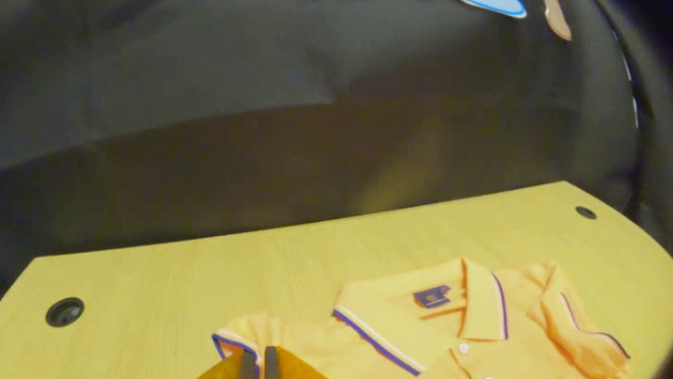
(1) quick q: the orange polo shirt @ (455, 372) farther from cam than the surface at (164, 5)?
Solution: No.
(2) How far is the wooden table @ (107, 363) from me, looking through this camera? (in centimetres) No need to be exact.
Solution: Approximately 16 cm.
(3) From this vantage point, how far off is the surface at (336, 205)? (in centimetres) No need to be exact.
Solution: Its depth is about 43 cm.
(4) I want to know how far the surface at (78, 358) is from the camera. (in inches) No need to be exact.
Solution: 6 in or so.
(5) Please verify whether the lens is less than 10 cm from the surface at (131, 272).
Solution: No.
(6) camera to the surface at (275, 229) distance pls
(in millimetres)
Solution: It's 396 mm away.
